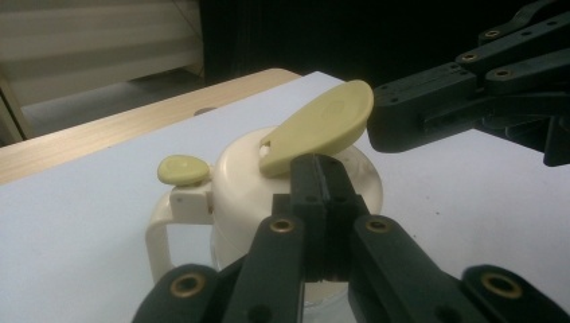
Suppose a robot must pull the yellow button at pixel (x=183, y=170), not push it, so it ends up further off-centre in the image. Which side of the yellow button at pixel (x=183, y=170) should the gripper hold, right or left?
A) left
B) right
A
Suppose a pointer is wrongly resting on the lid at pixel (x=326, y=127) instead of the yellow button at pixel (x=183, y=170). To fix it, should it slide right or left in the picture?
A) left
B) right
A
